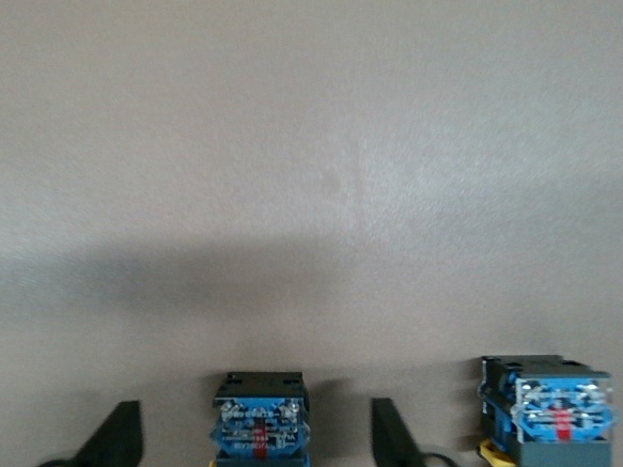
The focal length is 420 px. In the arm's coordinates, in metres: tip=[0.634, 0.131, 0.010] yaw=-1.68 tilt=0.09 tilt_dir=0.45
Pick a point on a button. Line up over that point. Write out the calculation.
Button: at (261, 433)
Going straight down, the gripper lands at: (256, 408)
Gap right in the image ~ 0.003 m
Gap up in the image ~ -0.004 m
Image right, in the arm's axes = (cos(yaw), sin(yaw)) = (cos(-1.68), sin(-1.68)) = (-0.109, -0.994)
Image up, in the arm's axes = (-sin(yaw), cos(yaw)) = (0.994, -0.109)
Move = gap right * image right + gap up * image up = 0.003 * (-0.109, -0.994) + (-0.004) * (0.994, -0.109) = (-0.004, -0.003) m
New position = tip + move = (0.634, 0.131) + (-0.004, -0.003) = (0.630, 0.128) m
Length of the move = sqrt((-0.004)**2 + (-0.003)**2) = 0.005 m
Lined up before the move (within 0.02 m)? 0.005 < 0.02, so yes
